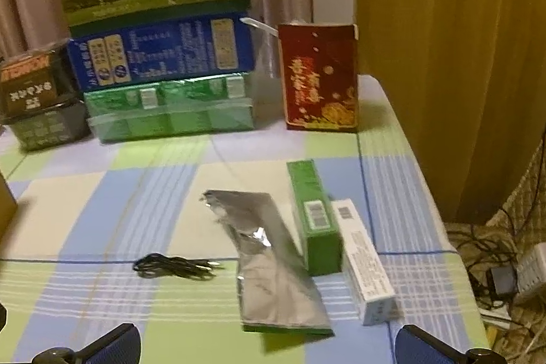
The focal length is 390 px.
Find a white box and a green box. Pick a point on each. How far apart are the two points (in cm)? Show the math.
White box: at (372, 289), depth ~ 31.4 cm
Green box: at (317, 227), depth ~ 34.5 cm
Gap in the image plane ~ 6.7 cm
Depth gap = 34.5 - 31.4 = 3.1 cm
Distance = sqrt(gap in the image plane**2 + depth gap**2) = sqrt(6.7**2 + 3.1**2) = 7.4 cm
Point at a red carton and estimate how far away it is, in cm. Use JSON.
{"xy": [317, 53], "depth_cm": 45.9}
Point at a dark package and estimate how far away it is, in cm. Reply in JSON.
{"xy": [35, 81], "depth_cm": 52.0}
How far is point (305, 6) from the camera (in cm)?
128.8
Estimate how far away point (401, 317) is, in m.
0.335
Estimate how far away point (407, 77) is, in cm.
70.0
